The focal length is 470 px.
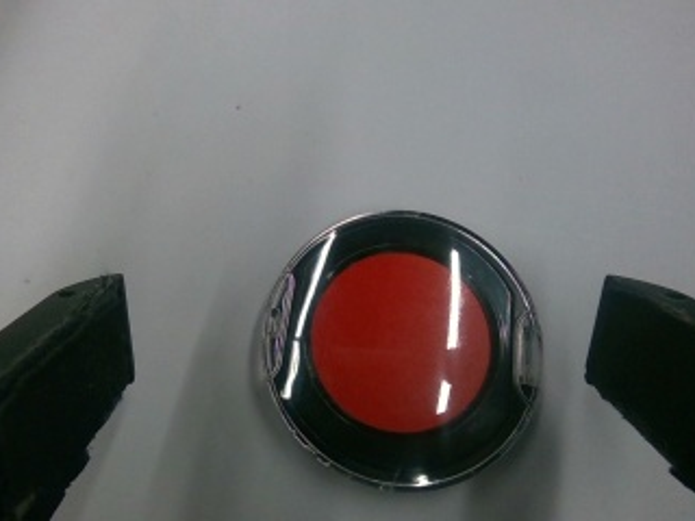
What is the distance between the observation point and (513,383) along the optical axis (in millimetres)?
104

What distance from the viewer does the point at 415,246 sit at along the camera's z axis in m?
0.113

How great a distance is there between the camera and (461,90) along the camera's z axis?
14.0cm

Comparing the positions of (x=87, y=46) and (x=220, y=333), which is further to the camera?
(x=87, y=46)

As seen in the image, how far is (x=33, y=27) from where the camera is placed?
0.145m

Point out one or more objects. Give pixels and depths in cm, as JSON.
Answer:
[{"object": "puck", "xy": [400, 350], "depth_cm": 10.5}]

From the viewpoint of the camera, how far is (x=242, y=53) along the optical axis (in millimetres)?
143

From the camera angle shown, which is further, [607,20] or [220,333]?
[607,20]

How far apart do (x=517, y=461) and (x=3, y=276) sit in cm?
13.7

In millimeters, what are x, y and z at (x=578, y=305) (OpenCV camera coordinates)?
(57, 11, 121)

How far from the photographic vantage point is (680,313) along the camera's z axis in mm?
76

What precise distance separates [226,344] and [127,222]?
0.044 meters

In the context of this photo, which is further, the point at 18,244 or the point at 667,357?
the point at 18,244

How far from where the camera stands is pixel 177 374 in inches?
4.47

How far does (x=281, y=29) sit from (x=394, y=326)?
0.100m

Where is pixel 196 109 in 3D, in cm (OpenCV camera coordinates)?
(-4.5, -4.5, 13.6)

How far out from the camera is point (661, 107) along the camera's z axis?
139 mm
